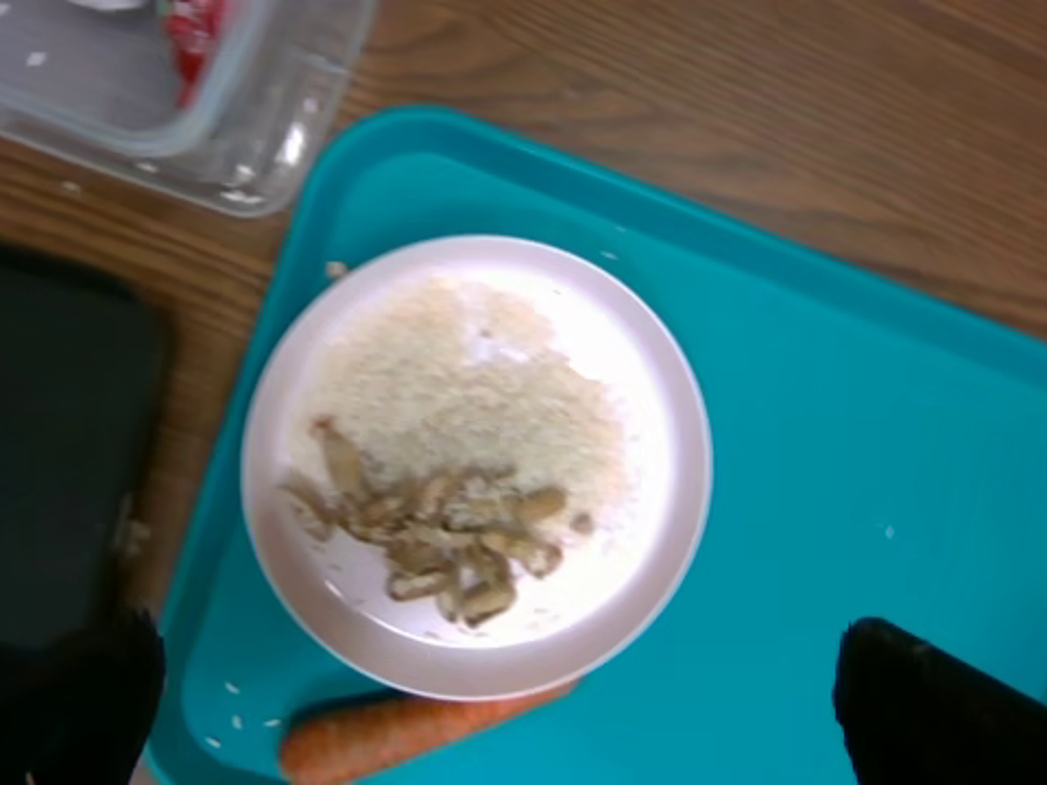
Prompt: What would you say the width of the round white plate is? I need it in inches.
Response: 7.4 in

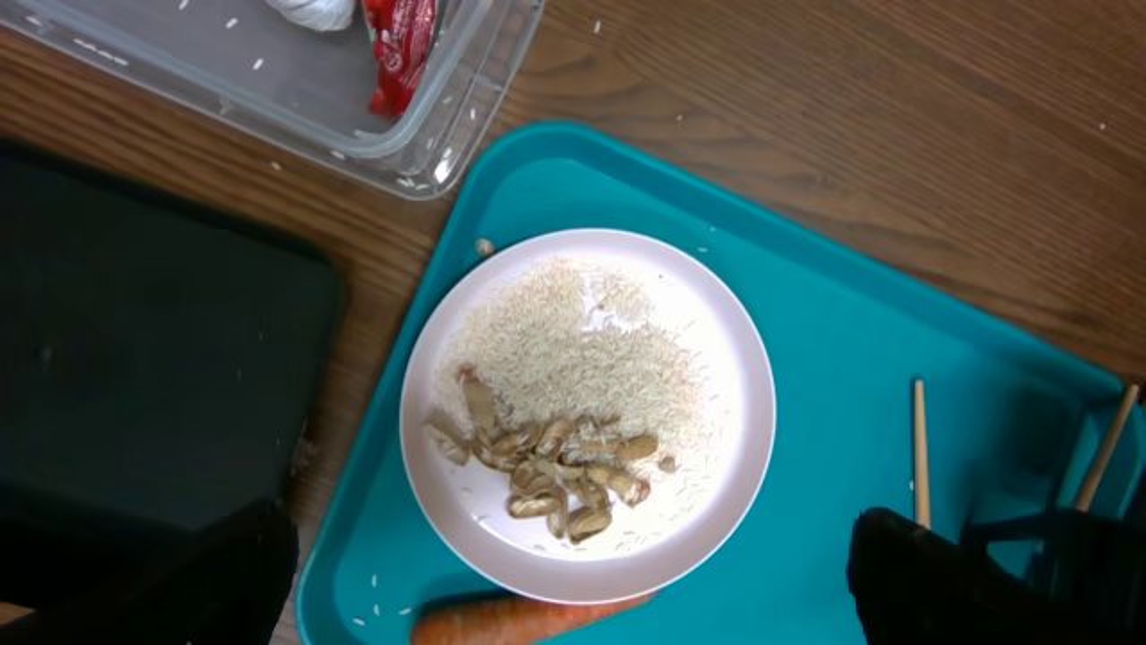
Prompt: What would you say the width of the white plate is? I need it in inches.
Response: 7.3 in

